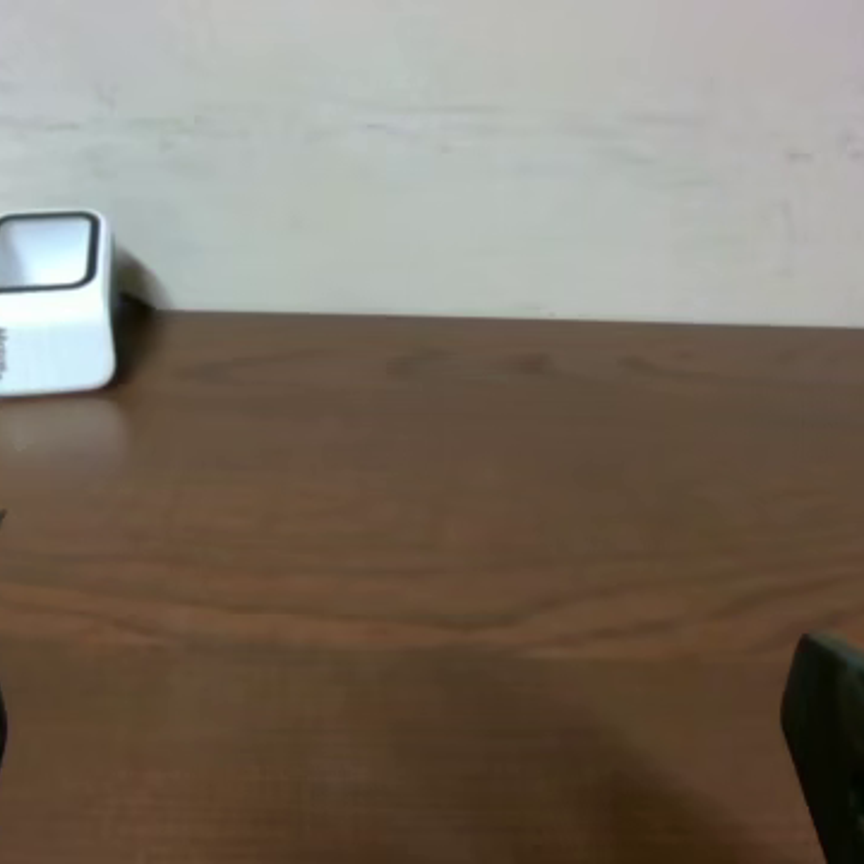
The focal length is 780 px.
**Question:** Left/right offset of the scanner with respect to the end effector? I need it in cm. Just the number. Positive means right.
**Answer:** -20.1

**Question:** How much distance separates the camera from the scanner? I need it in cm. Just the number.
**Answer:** 45.6

